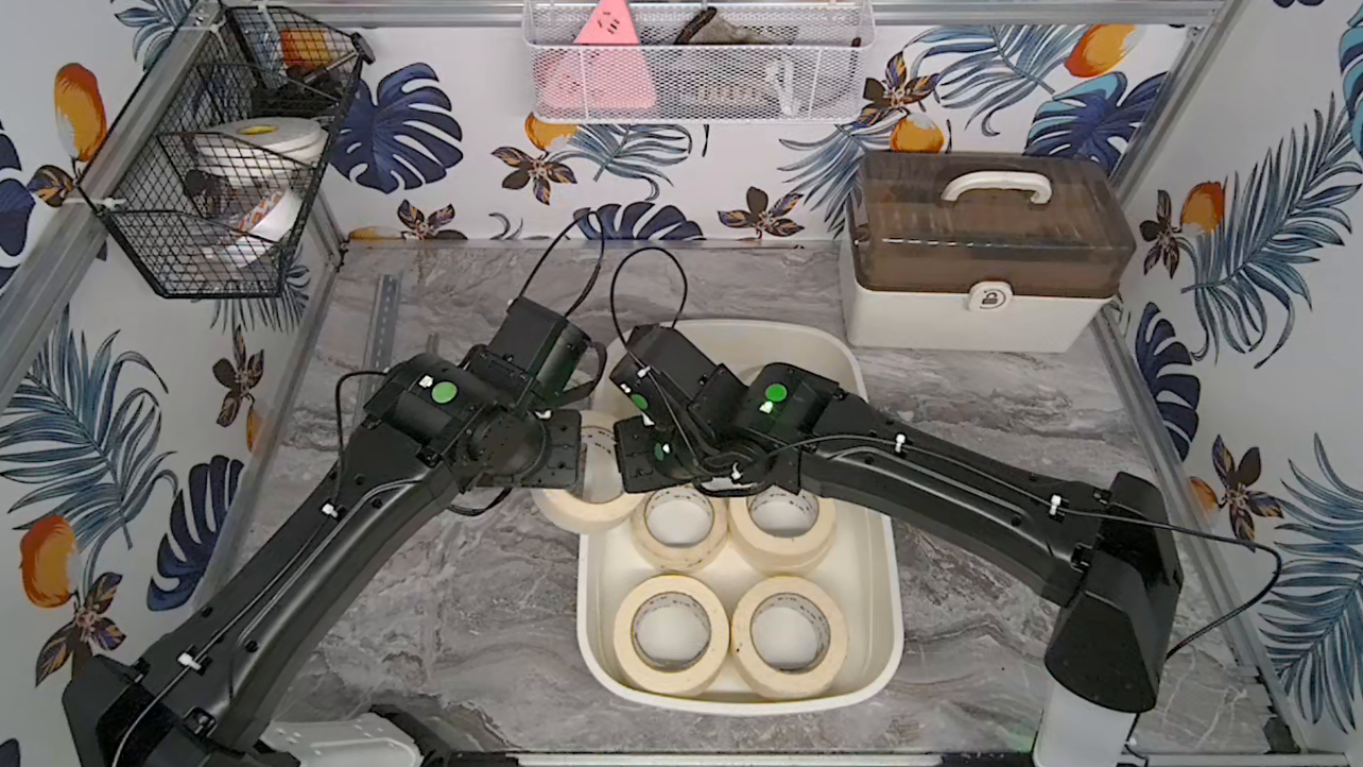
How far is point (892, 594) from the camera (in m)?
0.804
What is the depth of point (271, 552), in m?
0.441
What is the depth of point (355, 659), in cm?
84.8
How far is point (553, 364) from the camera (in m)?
0.585
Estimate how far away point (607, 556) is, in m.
0.912
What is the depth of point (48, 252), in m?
0.678
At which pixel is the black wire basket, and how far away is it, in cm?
(204, 184), 95.8 cm
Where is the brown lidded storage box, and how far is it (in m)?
(994, 254), 0.984 m
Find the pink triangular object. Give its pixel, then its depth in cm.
(606, 70), 88.6 cm
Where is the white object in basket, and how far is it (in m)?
(245, 170), 0.822 m
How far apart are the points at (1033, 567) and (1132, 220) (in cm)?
86.3
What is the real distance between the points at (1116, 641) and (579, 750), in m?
0.552
